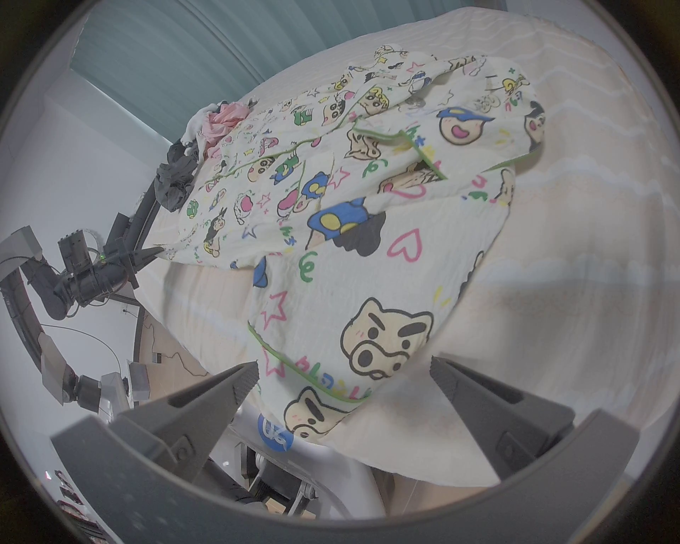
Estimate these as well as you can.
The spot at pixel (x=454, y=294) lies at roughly 3.3 inches from the camera.
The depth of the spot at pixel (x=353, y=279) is 4.2 inches.
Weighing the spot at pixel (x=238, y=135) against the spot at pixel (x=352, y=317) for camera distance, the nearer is the spot at pixel (x=352, y=317).
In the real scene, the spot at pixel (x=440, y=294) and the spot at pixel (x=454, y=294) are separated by 0.3 inches, point to point.
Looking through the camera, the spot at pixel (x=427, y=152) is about 4.1 inches away.
